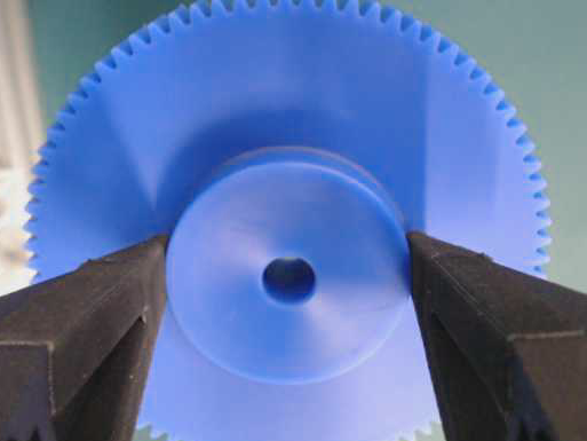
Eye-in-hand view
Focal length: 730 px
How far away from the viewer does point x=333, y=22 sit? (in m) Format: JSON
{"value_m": 0.162}

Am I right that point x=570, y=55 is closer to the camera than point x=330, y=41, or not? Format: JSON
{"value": false}

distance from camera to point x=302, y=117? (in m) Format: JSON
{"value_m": 0.169}

